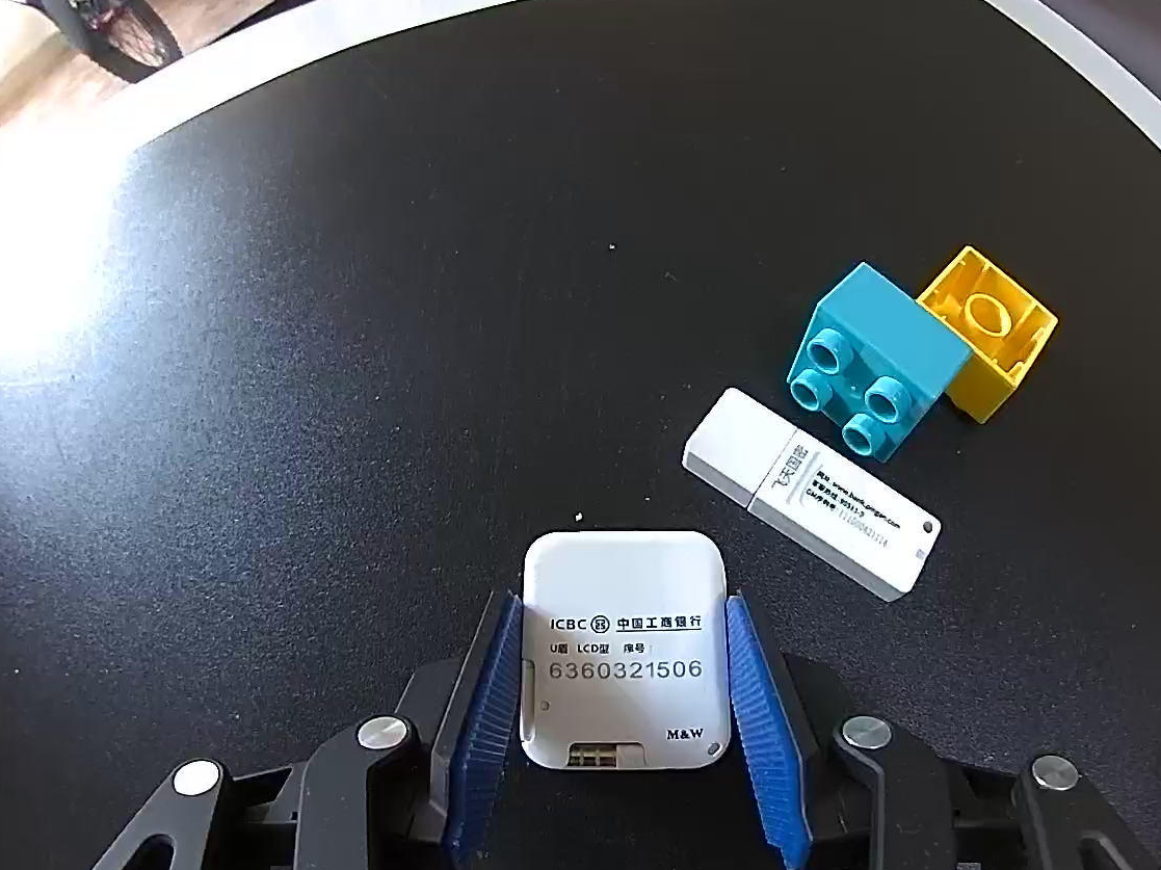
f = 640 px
To grasp the white USB stick, the gripper must open about 0.8 inches.
The distance from the camera to the yellow toy brick near (x=990, y=332) is 5.3 inches.
The depth at the teal toy brick near (x=873, y=363) is 4.8 inches.
In this image, the depth of the white USB stick is roughly 5.1 inches.
From the viewpoint of this photo, the white square ICBC bank token is 4.6 inches away.
